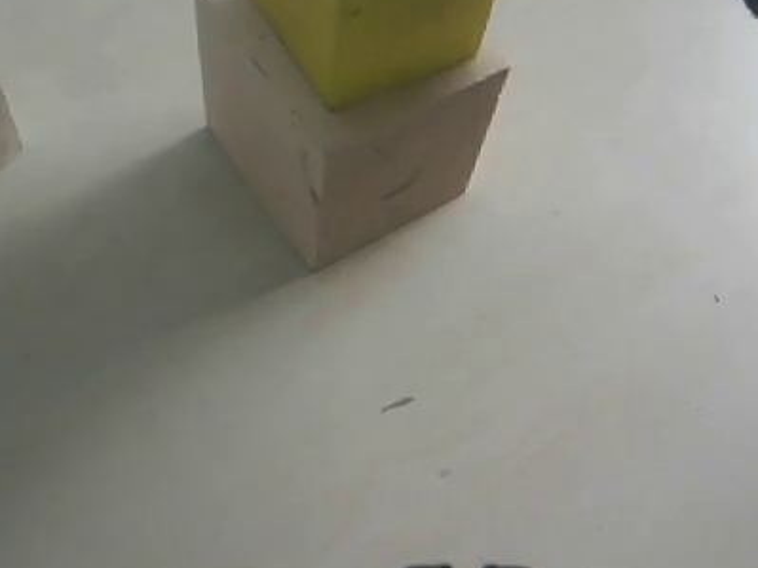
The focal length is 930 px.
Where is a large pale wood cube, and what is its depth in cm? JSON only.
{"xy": [342, 177], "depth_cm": 32.2}
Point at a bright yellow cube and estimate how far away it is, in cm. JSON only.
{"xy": [363, 35], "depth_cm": 28.3}
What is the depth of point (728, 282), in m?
0.414
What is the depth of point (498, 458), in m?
0.362
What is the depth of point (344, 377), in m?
0.361
